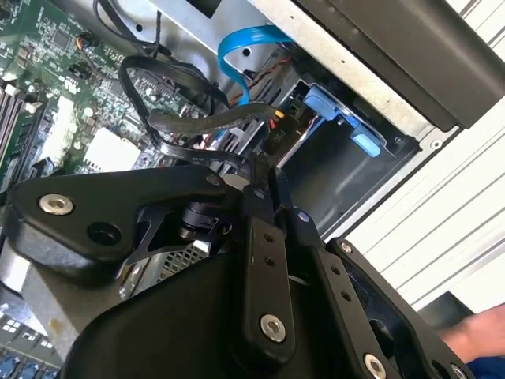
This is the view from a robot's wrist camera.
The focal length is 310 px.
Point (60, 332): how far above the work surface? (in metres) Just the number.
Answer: 0.256
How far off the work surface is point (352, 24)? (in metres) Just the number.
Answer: 0.154
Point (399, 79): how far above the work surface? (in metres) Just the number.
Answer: 0.156
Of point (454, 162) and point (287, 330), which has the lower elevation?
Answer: point (454, 162)
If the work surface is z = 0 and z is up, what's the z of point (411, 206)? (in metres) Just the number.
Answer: 0.000
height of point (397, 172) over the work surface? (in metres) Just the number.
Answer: 0.155
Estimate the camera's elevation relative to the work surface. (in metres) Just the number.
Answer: 0.298
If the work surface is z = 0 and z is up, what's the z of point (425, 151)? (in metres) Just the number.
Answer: 0.156
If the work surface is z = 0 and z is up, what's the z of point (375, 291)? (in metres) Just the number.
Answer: 0.225
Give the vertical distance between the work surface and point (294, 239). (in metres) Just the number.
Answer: 0.210
